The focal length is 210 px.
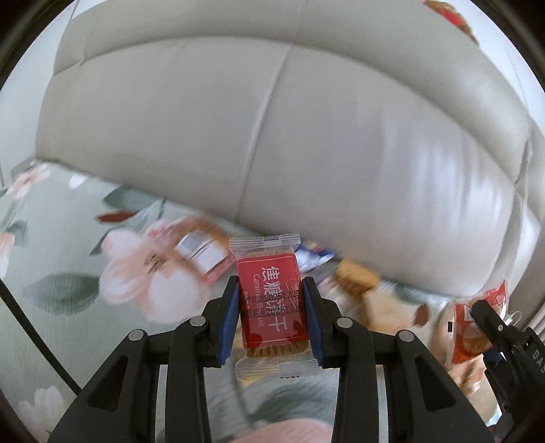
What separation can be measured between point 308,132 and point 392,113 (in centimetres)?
11.8

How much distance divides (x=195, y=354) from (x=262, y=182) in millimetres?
240

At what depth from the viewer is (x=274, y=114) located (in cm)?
23.2

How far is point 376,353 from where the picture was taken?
63 mm

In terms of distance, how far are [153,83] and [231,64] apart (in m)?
0.129

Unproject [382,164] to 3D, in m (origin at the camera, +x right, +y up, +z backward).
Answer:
(0.143, 0.087, -0.240)

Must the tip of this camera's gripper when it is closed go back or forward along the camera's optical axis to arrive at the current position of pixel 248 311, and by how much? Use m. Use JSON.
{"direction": "back", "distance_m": 0.023}

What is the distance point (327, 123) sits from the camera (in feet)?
0.750

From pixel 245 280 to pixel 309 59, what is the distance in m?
0.261

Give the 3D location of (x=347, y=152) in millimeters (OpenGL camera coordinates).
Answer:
(94, 98, -241)

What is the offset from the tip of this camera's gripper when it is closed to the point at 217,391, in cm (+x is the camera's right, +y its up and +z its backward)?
(-5.6, -12.9, -3.4)

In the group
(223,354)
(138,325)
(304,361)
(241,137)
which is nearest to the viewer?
(223,354)

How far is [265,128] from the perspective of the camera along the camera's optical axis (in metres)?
0.242

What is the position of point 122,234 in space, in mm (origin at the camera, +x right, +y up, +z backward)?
(-237, -7, -273)

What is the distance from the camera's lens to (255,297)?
0.364 feet

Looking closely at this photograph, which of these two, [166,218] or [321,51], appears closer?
[321,51]

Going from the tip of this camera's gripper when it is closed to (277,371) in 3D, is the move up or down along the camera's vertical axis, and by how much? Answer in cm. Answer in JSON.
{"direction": "down", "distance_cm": 4.2}

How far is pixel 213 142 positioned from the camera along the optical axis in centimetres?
25.6

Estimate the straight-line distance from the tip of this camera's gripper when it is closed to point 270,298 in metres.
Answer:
0.020

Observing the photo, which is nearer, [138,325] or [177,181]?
[138,325]

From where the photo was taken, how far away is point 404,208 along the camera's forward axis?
0.259m

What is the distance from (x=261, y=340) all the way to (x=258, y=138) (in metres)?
0.228

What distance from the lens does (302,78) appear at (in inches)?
8.14

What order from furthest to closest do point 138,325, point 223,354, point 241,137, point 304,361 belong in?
point 241,137, point 138,325, point 304,361, point 223,354

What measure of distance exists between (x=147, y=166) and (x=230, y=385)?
0.327 meters

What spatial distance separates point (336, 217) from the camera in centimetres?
28.1

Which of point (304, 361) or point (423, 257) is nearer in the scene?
point (304, 361)
